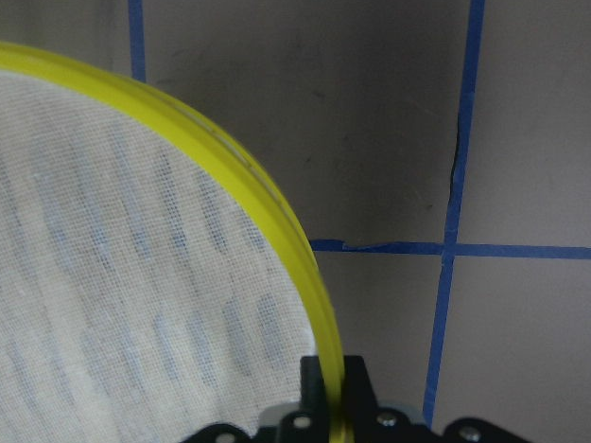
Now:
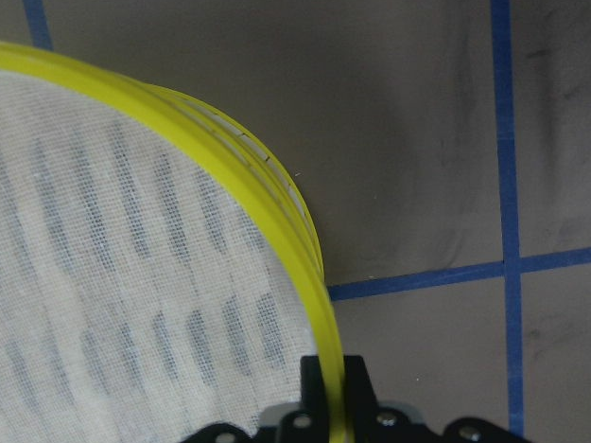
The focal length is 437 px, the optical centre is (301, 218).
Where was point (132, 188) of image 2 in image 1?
moved
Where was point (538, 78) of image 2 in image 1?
hidden
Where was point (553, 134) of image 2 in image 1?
hidden
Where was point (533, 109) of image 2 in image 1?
hidden
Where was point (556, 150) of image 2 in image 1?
hidden
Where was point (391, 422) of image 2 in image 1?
on the gripper
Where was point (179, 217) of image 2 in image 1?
moved
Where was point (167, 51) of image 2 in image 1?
out of view
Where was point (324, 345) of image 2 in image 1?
moved
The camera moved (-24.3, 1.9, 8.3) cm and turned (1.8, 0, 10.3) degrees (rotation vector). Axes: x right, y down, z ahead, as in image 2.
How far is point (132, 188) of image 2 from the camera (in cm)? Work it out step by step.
Match in image 1: it moved, so can't triangulate
Depth ≈ 15.6 cm
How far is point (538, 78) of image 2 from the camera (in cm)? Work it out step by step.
Match in image 1: hidden, so can't triangulate
Depth ≈ 23.9 cm
